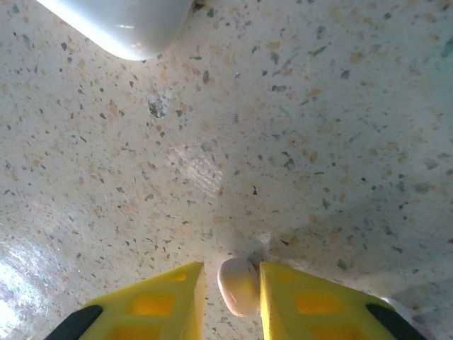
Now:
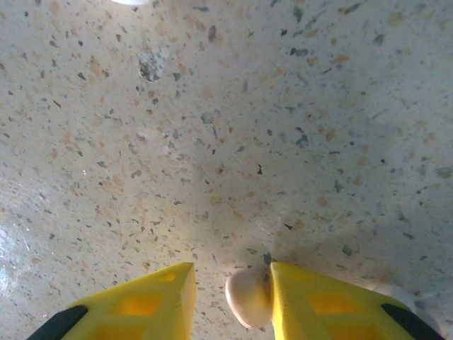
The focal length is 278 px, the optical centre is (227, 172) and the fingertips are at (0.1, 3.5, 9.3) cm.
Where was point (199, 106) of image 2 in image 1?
[199, 137]
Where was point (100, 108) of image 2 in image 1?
[117, 141]
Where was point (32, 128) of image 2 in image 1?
[64, 160]
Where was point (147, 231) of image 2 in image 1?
[160, 249]
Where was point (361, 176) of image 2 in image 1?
[345, 193]
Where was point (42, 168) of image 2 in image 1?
[71, 194]
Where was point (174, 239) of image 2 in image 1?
[184, 256]
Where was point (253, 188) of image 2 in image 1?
[250, 208]
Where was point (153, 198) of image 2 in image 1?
[164, 219]
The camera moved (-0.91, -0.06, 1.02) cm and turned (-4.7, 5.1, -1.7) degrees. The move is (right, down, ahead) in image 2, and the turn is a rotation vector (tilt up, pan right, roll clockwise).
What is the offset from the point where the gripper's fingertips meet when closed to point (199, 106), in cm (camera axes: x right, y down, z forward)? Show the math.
Same point in image 1: (199, 137)
Lens distortion: small
Without the rotation = (199, 137) rotated by (4.7, -5.1, 1.7) degrees = (175, 112)
Shift in x = 175 − 199 = -24 px
Pixels from centre = 175 − 227 = -52 px
Depth = (focal length × move right − pixels from centre × move ahead) ÷ shift = (278 × (-0.91) − (-52) × 1.02) ÷ (-24) = (-252.98 − (-53.04)) ÷ (-24) = -199.94 ÷ (-24) = 8.3 cm
Right of the camera = (x − centre x) × depth ÷ focal length = (199 − 227) × 8.3 ÷ 278 = -0.8 cm
Down from the camera = (y − centre y) × depth ÷ focal length = (106 − 172) × 8.3 ÷ 278 = -2.0 cm
From the fingertips = (right, down, depth) − fingertips = (-0.8, -2.0, 8.3) − (0.1, 3.5, 9.3) = (-0.9, -5.5, -1.0) cm
Would the fingertips close on that exact spot? no
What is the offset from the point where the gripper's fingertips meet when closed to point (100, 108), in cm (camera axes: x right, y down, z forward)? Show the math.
Same point in image 1: (117, 141)
Lens distortion: small
Without the rotation = (117, 141) rotated by (4.7, -5.1, 1.7) degrees = (87, 112)
Shift in x = 87 − 100 = -13 px
Pixels from centre = 87 − 227 = -140 px
Depth = (focal length × move right − pixels from centre × move ahead) ÷ shift = (278 × (-0.91) − (-140) × 1.02) ÷ (-13) = (-252.98 − (-142.8)) ÷ (-13) = -110.18 ÷ (-13) = 8.5 cm
Right of the camera = (x − centre x) × depth ÷ focal length = (100 − 227) × 8.5 ÷ 278 = -3.9 cm
Down from the camera = (y − centre y) × depth ÷ focal length = (108 − 172) × 8.5 ÷ 278 = -2.0 cm
From the fingertips = (right, down, depth) − fingertips = (-3.9, -2.0, 8.5) − (0.1, 3.5, 9.3) = (-4.0, -5.5, -0.8) cm
Would the fingertips close on that exact spot? no
